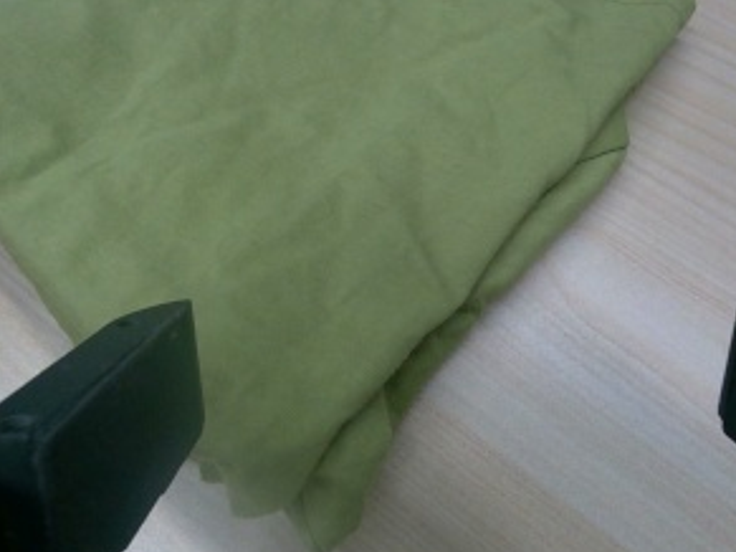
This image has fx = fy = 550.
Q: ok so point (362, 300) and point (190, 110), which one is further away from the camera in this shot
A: point (190, 110)
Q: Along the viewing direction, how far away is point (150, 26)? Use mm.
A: around 188 millimetres
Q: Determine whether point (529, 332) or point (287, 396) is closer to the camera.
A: point (287, 396)
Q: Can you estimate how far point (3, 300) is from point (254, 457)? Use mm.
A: around 109 millimetres
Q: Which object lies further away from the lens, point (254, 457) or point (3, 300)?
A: point (3, 300)
